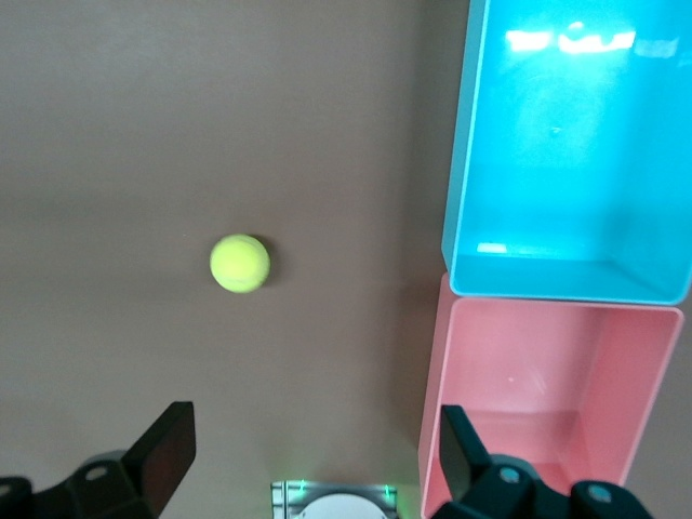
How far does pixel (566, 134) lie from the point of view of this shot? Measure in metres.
0.468 m
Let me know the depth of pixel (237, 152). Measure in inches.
18.9 in
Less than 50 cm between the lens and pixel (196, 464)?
nope
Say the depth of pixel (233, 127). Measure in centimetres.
47.0 cm
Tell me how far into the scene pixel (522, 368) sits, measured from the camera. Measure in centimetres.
56.5 cm
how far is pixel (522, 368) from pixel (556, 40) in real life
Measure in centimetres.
39.9 cm
